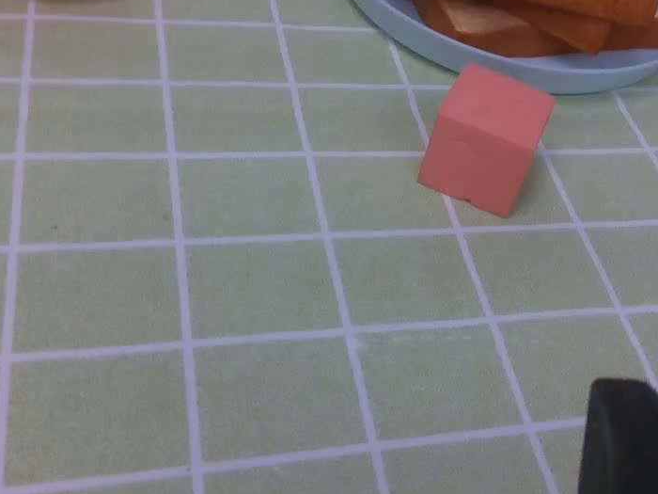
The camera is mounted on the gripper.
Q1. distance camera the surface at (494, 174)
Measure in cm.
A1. 28.6 cm or so.

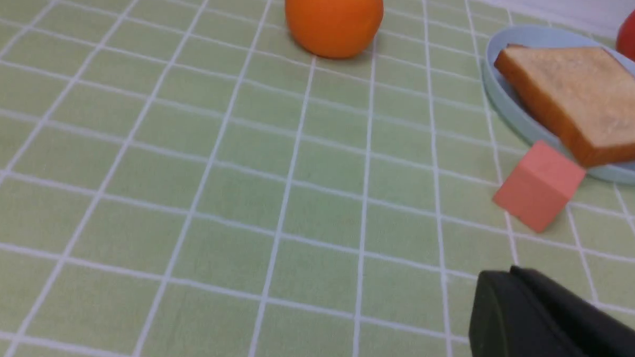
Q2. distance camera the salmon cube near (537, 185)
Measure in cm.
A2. 28.3 cm or so.

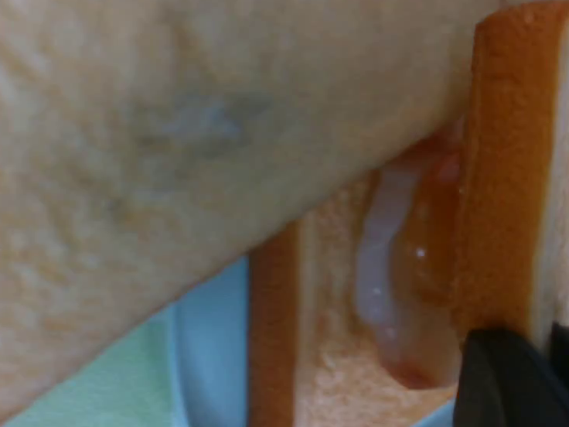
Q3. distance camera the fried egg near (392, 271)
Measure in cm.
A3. 15.6 cm or so.

